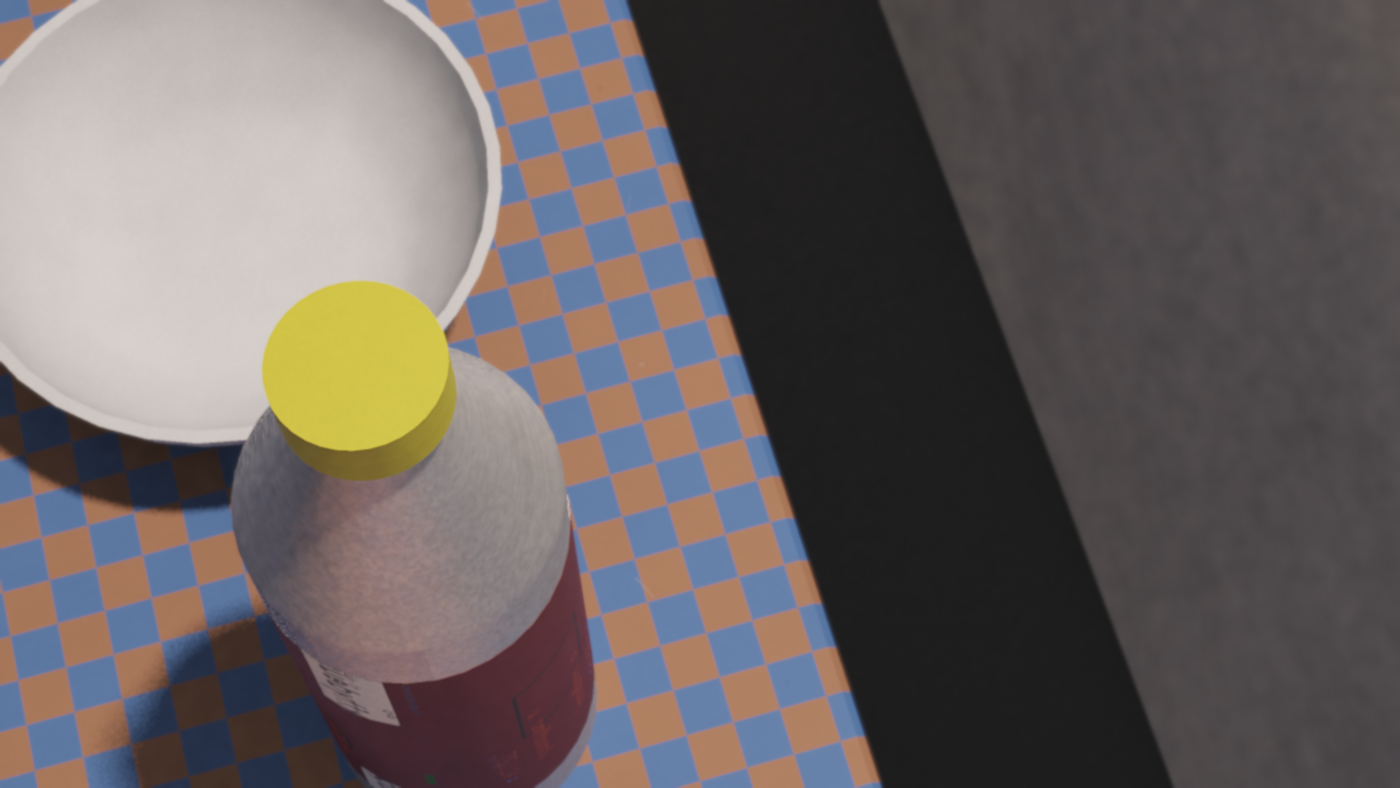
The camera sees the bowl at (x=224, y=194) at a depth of 60.7 centimeters.
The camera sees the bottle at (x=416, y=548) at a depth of 41.3 centimeters.
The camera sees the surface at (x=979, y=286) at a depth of 127.2 centimeters.
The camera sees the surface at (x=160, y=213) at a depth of 60.5 centimeters.
